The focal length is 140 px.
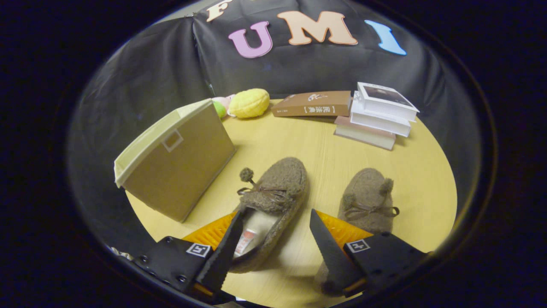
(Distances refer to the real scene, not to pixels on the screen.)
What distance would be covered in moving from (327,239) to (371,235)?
0.034 meters

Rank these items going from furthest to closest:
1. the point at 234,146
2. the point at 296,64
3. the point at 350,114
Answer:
the point at 296,64 → the point at 234,146 → the point at 350,114

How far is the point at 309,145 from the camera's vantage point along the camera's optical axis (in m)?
0.337

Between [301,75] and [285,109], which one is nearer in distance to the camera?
[285,109]

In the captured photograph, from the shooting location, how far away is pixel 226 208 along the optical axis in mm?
246

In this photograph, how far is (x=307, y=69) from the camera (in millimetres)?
600

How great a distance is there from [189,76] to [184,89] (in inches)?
5.06

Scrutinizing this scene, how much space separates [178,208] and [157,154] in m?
0.137

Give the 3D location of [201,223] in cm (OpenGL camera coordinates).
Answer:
(-15.3, -14.8, -22.4)

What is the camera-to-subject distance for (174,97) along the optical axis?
65.2 centimetres

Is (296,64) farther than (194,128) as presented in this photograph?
Yes

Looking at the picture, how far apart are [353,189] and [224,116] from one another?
61.0 centimetres

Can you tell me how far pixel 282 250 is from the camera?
0.171 meters

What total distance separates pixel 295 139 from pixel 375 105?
249 mm

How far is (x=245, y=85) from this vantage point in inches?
32.01

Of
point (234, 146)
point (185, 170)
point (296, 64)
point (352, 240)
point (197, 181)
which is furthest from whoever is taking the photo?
point (296, 64)

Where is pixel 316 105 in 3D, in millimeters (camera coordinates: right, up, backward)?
(116, 185, -380)

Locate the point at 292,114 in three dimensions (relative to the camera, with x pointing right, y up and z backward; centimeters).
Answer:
(5.0, 17.2, -44.5)

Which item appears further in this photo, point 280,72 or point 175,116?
point 280,72

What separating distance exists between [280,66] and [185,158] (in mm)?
754

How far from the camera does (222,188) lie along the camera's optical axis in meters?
0.289

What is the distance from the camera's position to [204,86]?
0.830 m

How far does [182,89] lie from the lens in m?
0.683
